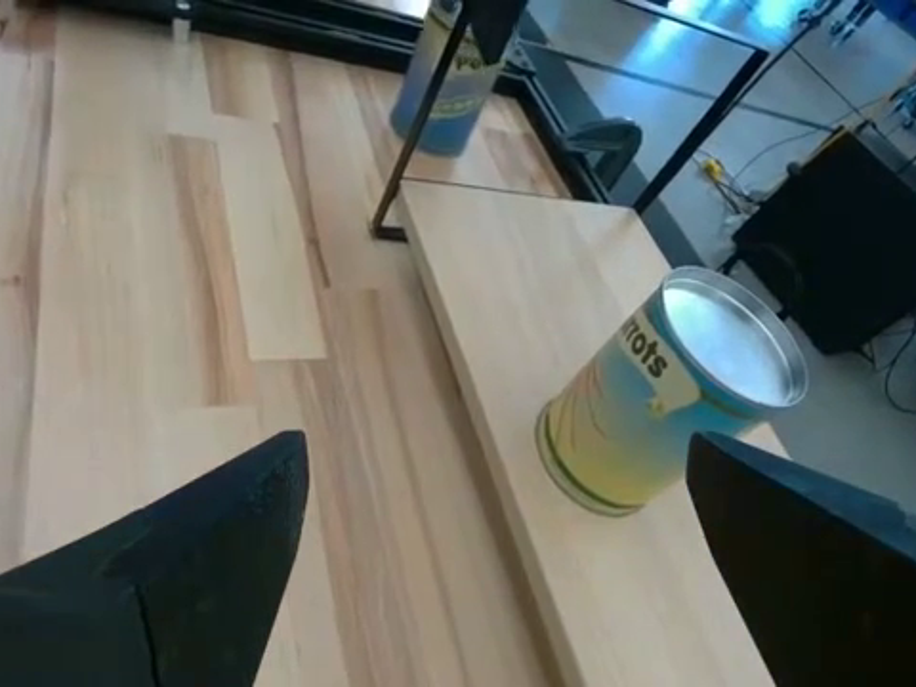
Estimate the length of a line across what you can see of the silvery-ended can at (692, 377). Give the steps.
Real span ~ 11.9 cm
Opposite edges: (572, 498), (765, 305)
Span in the image = sqrt((765 - 572)**2 + (498 - 305)**2) = 273 px
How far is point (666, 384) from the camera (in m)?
0.231
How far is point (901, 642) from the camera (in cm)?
6.4
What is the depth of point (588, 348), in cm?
35.8
